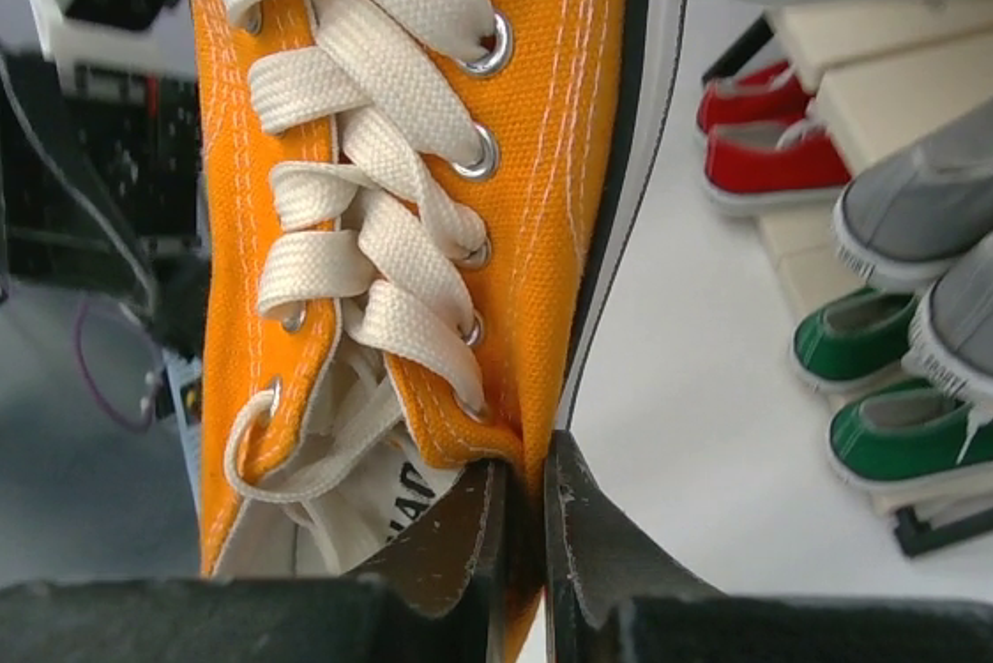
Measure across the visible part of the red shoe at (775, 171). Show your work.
Physical span ≈ 7.5 cm
Edges: (768, 120), (781, 206)
Apparent span = √((781 - 768)² + (206 - 120)²) = 87 px
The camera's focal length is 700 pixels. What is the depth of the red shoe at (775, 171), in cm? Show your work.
Depth = focal length · physical span / apparent span = 700 · 7.5 / 87 = 60.3 cm
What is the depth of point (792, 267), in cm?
60.1
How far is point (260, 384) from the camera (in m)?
0.13
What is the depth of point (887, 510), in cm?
49.8
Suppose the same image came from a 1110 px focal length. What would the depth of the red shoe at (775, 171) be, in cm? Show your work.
Depth = focal length · physical span / apparent span = 1110 · 7.5 / 87 = 95.7 cm
